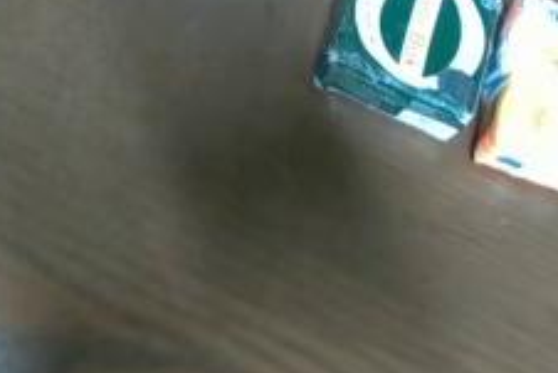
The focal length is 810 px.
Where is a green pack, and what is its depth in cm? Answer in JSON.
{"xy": [413, 30], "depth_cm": 31.3}
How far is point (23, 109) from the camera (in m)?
0.287
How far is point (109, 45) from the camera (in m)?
0.302
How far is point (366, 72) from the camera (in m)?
0.303
